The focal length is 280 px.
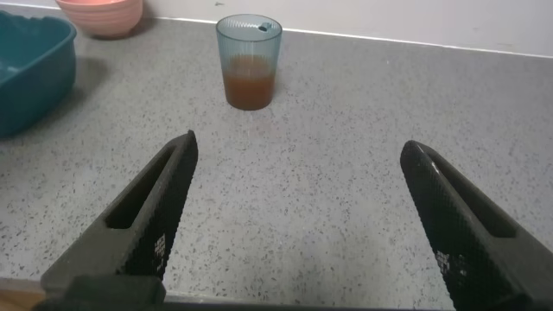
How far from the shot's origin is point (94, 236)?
0.071 metres

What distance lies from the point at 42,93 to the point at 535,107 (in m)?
0.741

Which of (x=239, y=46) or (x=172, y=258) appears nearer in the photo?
(x=172, y=258)

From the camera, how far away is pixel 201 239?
27.1 centimetres

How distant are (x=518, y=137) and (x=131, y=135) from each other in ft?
1.803

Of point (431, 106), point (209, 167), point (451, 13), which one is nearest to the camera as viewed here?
point (209, 167)

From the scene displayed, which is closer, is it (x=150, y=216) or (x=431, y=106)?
(x=150, y=216)

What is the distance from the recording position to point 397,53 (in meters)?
0.575

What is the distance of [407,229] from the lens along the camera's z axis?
29.3cm

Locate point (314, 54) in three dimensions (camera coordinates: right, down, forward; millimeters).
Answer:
(79, -202, 545)

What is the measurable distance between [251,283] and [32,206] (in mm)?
237

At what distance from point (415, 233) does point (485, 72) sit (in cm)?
44.3

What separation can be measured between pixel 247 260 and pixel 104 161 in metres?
0.210

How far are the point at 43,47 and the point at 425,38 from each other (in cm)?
71.3

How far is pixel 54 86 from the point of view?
360 mm

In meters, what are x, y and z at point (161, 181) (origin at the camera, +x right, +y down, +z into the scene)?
(-0.036, 0.007, 0.090)

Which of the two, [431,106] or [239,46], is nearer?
[239,46]

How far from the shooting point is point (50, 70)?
343 mm

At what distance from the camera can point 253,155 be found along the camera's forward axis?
1.149ft

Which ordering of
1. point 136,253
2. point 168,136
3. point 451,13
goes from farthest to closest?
1. point 451,13
2. point 168,136
3. point 136,253

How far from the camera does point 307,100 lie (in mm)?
438

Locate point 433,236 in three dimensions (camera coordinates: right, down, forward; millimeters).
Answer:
(54, 27, 95)

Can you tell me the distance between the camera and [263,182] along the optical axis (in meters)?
0.323
